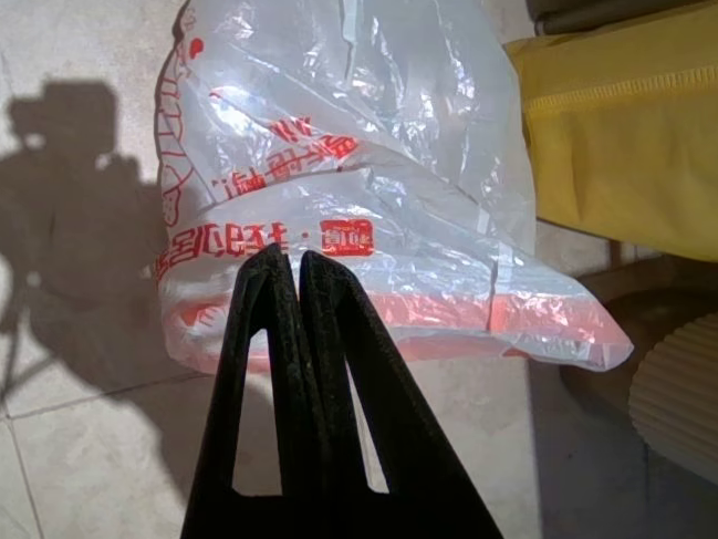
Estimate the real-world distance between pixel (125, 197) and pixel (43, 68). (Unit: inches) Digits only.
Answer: 4.5
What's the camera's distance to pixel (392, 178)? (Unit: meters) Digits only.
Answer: 0.480
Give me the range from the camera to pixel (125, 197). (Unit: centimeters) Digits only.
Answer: 55.4
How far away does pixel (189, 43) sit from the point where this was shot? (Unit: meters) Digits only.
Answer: 0.474
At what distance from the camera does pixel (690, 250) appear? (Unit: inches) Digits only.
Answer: 22.6
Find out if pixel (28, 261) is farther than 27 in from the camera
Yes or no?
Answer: no
